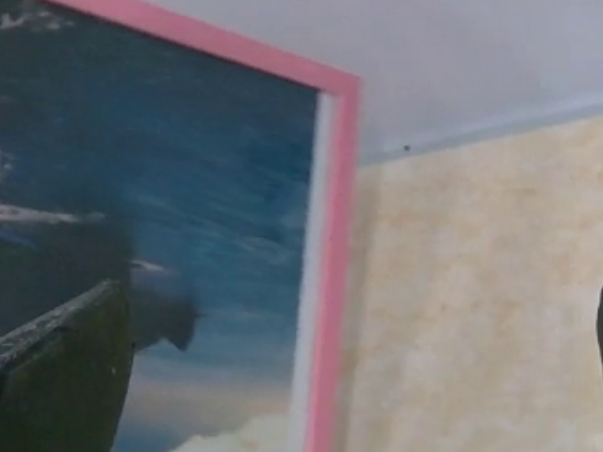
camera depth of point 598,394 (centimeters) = 60.8
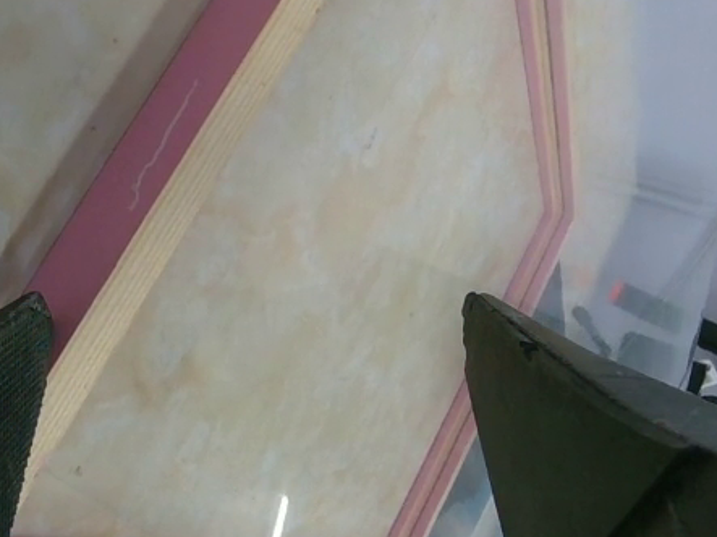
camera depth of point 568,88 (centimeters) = 49.0
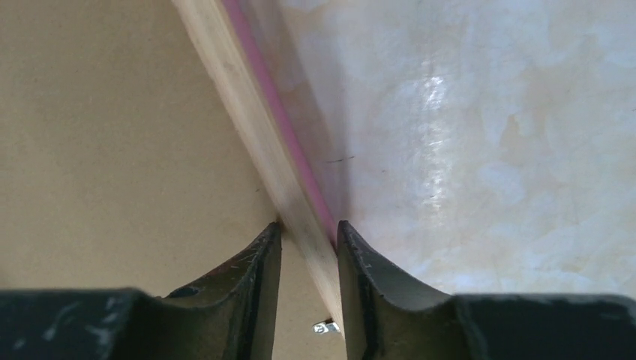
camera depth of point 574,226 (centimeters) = 15.1
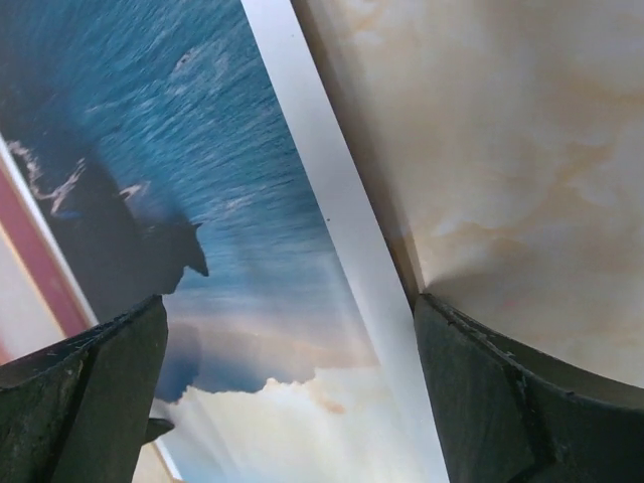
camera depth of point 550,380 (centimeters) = 8.1
